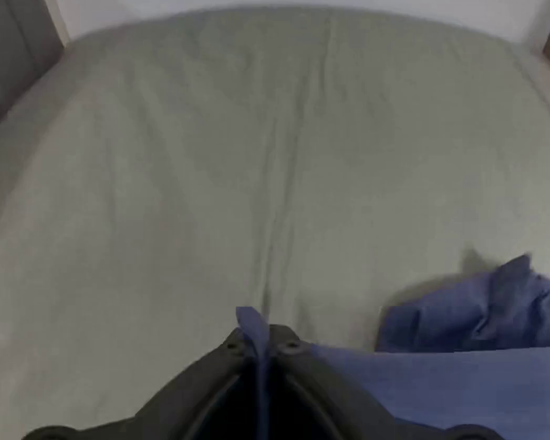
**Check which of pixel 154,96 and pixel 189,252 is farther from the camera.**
Pixel 154,96

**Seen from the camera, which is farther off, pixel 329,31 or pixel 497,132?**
Pixel 329,31

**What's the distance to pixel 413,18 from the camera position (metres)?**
0.620m

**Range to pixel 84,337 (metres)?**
0.221m

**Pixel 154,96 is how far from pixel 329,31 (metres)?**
0.381m

